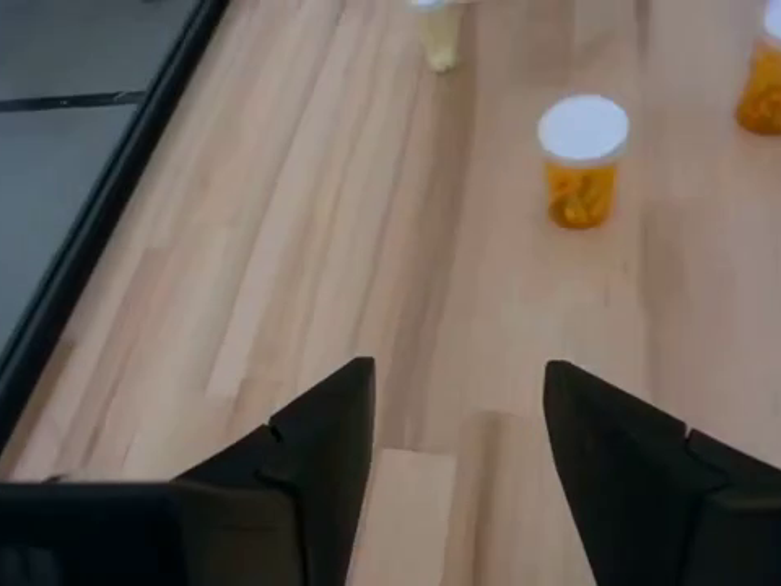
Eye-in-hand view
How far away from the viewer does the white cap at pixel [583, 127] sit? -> 27.3 cm
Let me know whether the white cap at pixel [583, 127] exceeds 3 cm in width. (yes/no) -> Yes
